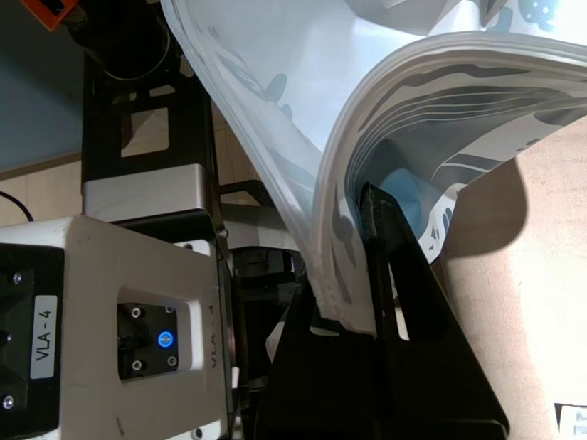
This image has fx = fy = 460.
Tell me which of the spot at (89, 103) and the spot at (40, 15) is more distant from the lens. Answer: The spot at (89, 103).
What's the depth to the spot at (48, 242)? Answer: 258 mm.
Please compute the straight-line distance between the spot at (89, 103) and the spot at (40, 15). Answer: 152 mm.
